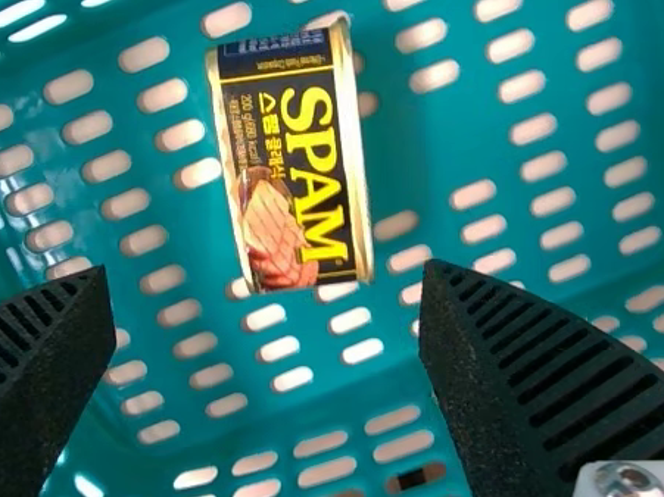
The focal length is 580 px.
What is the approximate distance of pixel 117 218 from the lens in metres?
0.255

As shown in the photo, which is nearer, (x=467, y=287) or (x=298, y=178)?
(x=467, y=287)

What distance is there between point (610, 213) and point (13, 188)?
0.276m

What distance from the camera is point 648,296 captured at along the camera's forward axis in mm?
272

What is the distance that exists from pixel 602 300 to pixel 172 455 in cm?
22.5

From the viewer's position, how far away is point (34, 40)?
0.730ft

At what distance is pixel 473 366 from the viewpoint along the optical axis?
101 millimetres

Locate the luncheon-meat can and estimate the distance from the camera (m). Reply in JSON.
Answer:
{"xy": [292, 171], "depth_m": 0.205}

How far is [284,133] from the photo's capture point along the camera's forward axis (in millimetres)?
202

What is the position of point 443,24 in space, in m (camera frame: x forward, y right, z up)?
(0.251, 0.048, 0.096)

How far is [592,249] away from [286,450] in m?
0.176

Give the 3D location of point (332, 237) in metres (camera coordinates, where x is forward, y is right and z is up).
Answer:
(0.212, 0.000, 0.004)

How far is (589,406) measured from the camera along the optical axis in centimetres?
8.6

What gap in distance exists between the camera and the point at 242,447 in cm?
27.2

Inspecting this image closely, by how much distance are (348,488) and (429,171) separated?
0.469 feet

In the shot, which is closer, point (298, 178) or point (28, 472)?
point (28, 472)

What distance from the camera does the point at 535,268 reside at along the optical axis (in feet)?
0.928

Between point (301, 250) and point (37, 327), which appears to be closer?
point (37, 327)
